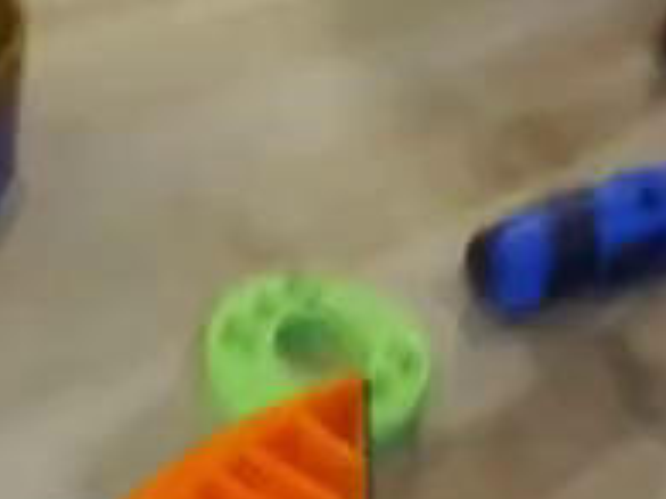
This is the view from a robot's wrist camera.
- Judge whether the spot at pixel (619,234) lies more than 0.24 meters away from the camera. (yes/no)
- Yes
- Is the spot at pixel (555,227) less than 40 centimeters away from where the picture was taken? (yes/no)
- No
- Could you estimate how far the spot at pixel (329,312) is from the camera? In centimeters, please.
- 49.1 centimeters, roughly.
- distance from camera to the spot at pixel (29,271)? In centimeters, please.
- It's about 50.2 centimeters away.
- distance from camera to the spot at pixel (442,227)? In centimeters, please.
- 57.7 centimeters.
